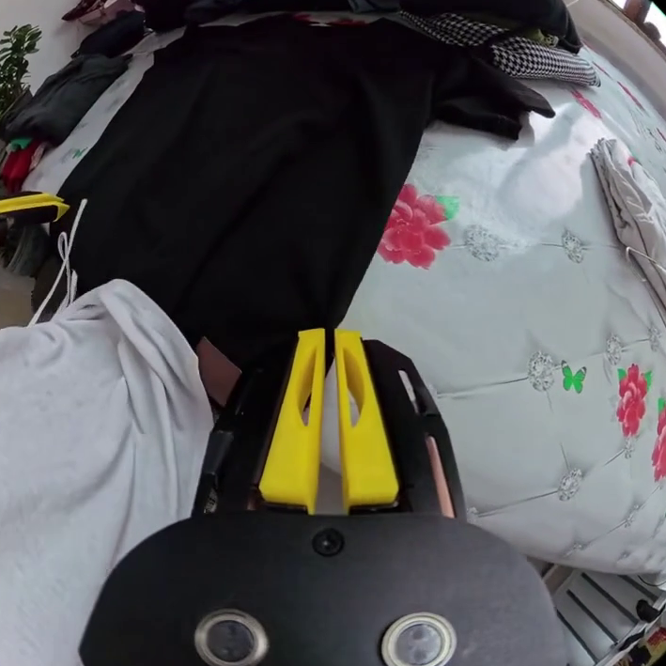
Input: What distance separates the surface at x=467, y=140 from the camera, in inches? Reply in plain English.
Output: The camera depth at the surface at x=467, y=140 is 9.5 inches.
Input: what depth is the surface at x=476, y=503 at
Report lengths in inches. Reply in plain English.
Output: The distance between the lens and the surface at x=476, y=503 is 7.6 inches.
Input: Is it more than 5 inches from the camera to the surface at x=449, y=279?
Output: yep
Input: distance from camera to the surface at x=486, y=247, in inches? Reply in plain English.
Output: The camera depth at the surface at x=486, y=247 is 8.7 inches.
